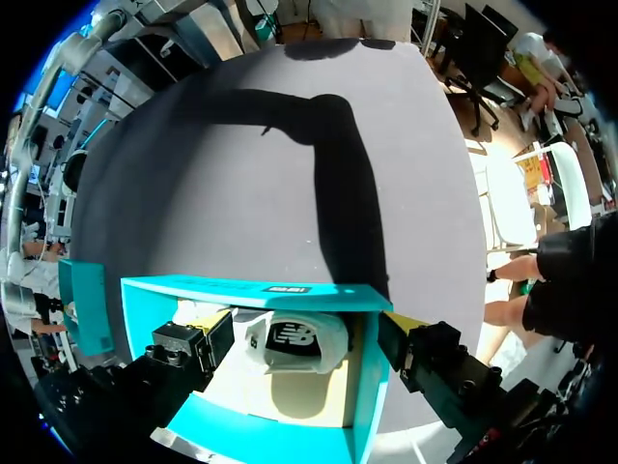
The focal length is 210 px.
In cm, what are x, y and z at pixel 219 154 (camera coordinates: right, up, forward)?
(-18.0, 17.0, 36.8)

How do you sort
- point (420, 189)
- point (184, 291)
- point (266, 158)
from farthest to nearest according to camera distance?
point (266, 158), point (420, 189), point (184, 291)

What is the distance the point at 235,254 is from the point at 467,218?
41.8cm

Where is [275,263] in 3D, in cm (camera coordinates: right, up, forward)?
(-5.1, -4.3, 32.3)

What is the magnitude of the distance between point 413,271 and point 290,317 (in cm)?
20.3

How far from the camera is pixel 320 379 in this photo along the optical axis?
0.28 m

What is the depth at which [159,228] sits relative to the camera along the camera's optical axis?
0.38 m

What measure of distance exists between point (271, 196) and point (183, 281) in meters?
0.20

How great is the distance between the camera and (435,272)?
0.925ft

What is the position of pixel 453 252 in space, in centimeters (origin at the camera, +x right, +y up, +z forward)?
(24.6, -2.7, 27.9)

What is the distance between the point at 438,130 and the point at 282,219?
35.4 cm

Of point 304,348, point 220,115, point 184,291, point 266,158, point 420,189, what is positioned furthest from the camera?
point 220,115

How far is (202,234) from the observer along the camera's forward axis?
352 mm

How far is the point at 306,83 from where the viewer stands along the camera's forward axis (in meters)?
0.36

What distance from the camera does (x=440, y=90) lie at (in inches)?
12.26

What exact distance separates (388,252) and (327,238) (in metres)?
0.10

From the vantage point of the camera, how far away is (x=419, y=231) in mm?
293

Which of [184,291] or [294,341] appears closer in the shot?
[184,291]

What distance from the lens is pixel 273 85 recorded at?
372 mm

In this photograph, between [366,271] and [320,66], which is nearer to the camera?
[366,271]

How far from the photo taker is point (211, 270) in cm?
34.0

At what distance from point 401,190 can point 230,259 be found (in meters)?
0.31

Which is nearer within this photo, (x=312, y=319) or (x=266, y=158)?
(x=312, y=319)
